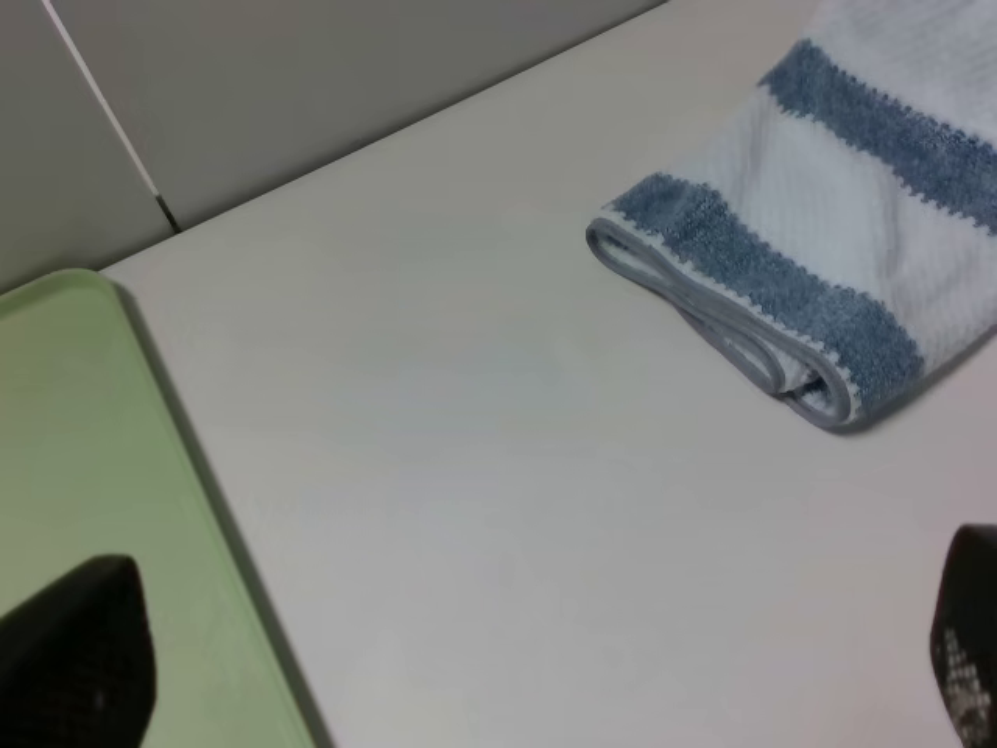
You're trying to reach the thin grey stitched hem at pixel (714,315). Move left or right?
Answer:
right
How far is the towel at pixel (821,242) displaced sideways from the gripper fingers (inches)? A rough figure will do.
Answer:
6in right
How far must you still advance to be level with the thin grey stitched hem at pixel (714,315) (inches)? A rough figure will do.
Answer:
14in
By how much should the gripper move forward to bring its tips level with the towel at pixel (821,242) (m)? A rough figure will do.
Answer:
0.37m
